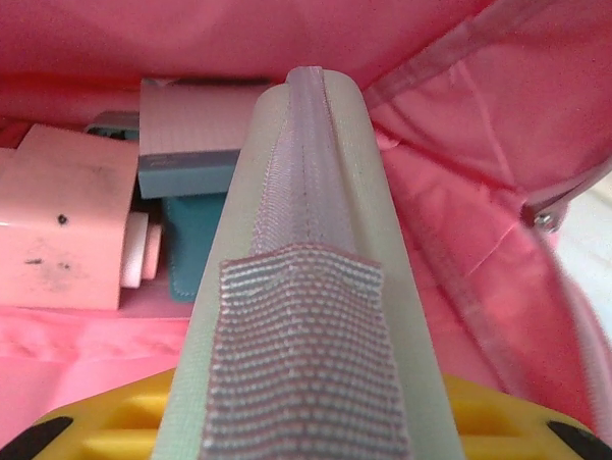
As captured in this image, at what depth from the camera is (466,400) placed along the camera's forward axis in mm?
71

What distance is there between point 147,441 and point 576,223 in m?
0.388

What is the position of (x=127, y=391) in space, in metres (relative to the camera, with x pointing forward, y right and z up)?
(0.072, -0.033, -0.030)

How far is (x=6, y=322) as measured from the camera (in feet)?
0.620

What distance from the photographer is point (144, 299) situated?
0.695 ft

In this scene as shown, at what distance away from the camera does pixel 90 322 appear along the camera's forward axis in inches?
7.86

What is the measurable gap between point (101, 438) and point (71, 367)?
153 millimetres

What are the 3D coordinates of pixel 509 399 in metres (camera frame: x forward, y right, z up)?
(0.071, 0.036, -0.030)

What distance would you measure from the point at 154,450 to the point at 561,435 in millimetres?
60

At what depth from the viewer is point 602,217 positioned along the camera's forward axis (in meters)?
0.358

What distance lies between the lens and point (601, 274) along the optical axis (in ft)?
1.018

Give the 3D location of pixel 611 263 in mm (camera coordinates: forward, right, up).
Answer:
(321, 245, -27)

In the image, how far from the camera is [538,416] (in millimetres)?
65

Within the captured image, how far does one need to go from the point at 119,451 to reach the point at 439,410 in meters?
0.047

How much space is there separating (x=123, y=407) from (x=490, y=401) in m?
0.065

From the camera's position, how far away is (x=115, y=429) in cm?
6.1

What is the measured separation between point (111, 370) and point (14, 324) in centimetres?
5.3

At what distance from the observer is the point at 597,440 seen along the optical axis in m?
0.059
